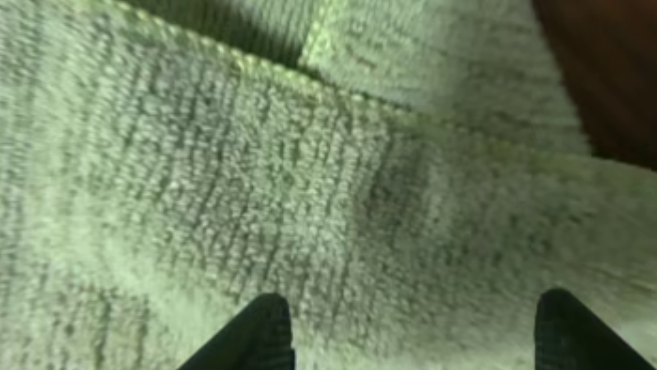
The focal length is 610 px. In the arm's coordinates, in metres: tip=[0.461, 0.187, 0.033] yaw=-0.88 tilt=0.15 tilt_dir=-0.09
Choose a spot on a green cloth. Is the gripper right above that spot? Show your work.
Green cloth: at (188, 96)
Going straight down, the gripper lands at: (387, 231)
Gap right in the image ≈ -0.037 m
Gap up in the image ≈ 0.031 m
Image right, in the arm's axes = (cos(yaw), sin(yaw)) = (cos(-0.88), sin(-0.88)) = (0.637, -0.771)
Image up, in the arm's axes = (-sin(yaw), cos(yaw)) = (0.771, 0.637)
Move = gap right × image right + gap up × image up = -0.037 × (0.637, -0.771) + 0.031 × (0.771, 0.637) = (0.000, 0.048) m
Target = tip + move = (0.461, 0.187) + (0.000, 0.048) = (0.461, 0.235) m
Distance to move = √(0.000² + 0.048²) = 0.048 m
Lined up (within 0.02 m)? 0.048 ≥ 0.02, so no
